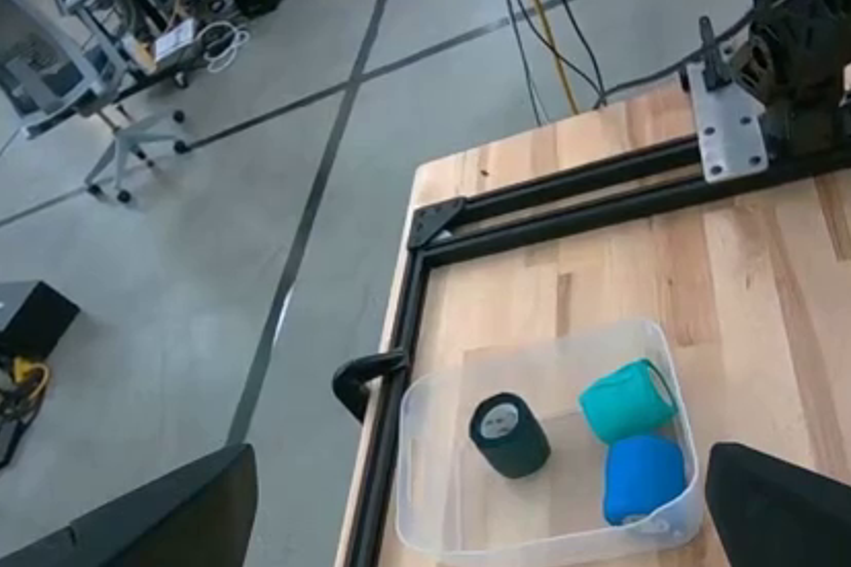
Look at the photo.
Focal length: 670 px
If the blue roll at pixel (646,459) were slid straight toward the dark green roll at pixel (508,436), would it move left or right across the image?
Left.
Suppose a toy car drives from the teal-green bandage roll at pixel (627,405) straight to the photo's left side. Does it have to cross the middle of the photo?
Yes.
To centre the blue roll at pixel (646,459) in the photo, should the blue roll at pixel (646,459) be slid right or left, as seen from the camera?
Left.
Which half, top or bottom, does the teal-green bandage roll at pixel (627,405) occupy after the frame is given a three-quarter turn anticlockwise?
Bottom.
